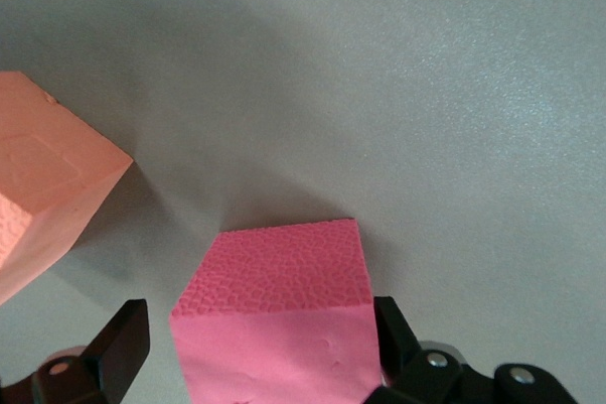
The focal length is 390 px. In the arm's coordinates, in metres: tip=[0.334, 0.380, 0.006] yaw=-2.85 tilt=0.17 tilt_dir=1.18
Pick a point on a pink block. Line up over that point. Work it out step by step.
Pink block: pixel (274, 320)
Where the gripper would land: (260, 305)
Offset right in the picture ≈ 0.012 m
Offset up in the picture ≈ 0.027 m, ignoring height (the point only appears below the landing spot because of the viewpoint)
Picture right, in the arm's axes = (cos(yaw), sin(yaw)) = (cos(-2.85), sin(-2.85)) = (-0.958, -0.287)
Picture up, in the arm's axes = (-sin(yaw), cos(yaw)) = (0.287, -0.958)
Move = offset right · picture right + offset up · picture up = 0.012 · (-0.958, -0.287) + 0.027 · (0.287, -0.958) = (-0.004, -0.029) m
Goal = tip + move = (0.334, 0.380) + (-0.004, -0.029) = (0.330, 0.351) m
Distance to move = √((-0.004)² + (-0.029)²) = 0.029 m
Already lined up (within 0.02 m)? 0.029 ≥ 0.02, so no
